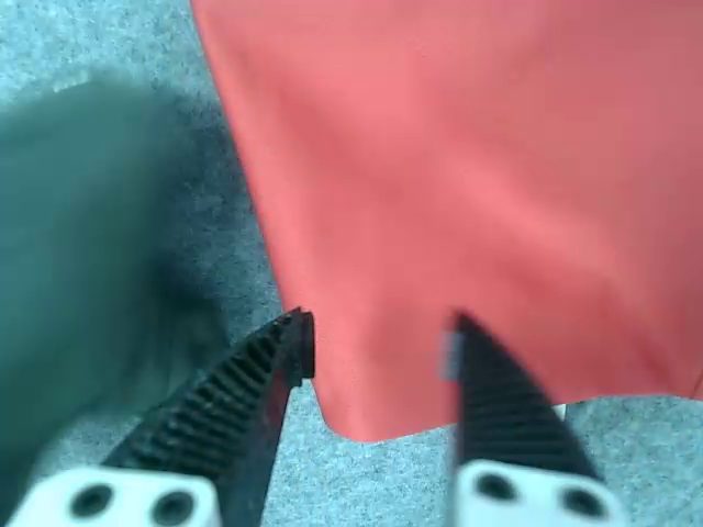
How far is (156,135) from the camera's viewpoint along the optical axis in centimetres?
18.3

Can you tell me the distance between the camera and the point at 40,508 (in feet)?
0.23

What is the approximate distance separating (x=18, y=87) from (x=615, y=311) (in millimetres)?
230

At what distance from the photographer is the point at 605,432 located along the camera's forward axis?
8.72 inches

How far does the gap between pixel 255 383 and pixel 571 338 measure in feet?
0.41

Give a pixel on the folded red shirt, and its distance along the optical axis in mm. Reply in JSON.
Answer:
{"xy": [461, 165], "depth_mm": 167}

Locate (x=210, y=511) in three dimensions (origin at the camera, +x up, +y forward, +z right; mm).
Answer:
(-36, 71, -19)

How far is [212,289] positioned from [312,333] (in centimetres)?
8.8

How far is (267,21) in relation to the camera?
153 millimetres

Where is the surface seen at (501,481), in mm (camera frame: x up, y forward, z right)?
(-35, 78, 24)

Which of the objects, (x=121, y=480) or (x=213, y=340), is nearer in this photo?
(x=121, y=480)

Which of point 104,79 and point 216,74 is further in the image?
point 104,79

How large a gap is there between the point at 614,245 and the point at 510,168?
47 millimetres

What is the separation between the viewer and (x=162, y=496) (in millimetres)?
72

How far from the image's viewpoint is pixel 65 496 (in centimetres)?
7.1

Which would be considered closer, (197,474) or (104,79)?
(197,474)

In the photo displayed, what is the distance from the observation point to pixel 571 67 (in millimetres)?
164

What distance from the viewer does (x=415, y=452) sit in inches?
8.98
